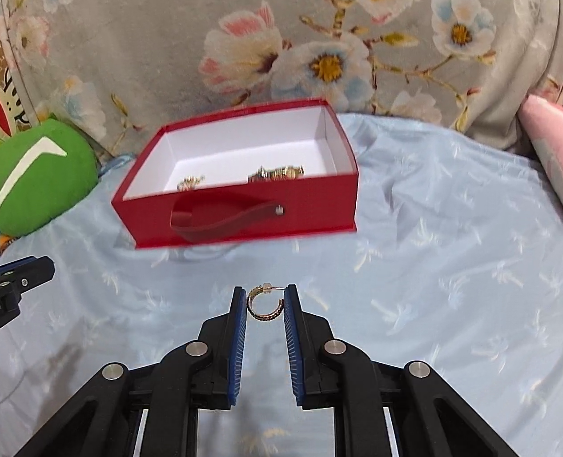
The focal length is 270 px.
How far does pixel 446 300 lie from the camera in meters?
0.259

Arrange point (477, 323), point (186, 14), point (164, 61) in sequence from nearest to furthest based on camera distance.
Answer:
point (477, 323)
point (186, 14)
point (164, 61)

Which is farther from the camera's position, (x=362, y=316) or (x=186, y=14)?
(x=186, y=14)

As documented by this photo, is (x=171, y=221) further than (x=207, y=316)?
Yes

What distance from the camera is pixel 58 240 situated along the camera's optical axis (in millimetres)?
415

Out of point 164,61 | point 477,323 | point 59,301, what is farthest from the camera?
point 164,61

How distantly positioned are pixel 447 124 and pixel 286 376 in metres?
0.622

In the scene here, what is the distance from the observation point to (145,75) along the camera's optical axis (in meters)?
0.479

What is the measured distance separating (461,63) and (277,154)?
0.460m

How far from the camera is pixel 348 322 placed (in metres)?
0.258

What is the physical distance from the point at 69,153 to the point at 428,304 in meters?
0.777

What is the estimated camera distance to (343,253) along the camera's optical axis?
0.333 metres

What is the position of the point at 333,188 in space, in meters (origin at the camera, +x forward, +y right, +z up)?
(0.319, 0.062, 0.047)

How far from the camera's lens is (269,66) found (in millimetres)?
486

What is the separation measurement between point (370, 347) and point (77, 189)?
676 mm

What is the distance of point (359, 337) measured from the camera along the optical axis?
0.799 ft

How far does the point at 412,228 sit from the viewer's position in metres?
0.339

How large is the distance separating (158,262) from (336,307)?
241 millimetres

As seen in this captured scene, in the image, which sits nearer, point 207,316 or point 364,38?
point 207,316

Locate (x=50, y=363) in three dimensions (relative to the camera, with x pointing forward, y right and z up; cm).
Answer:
(21.8, -28.1, -16.8)

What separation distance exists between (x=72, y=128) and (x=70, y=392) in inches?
25.97

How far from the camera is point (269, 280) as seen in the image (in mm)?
311

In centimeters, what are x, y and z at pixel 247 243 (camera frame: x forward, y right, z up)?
(36.2, -4.5, -2.0)
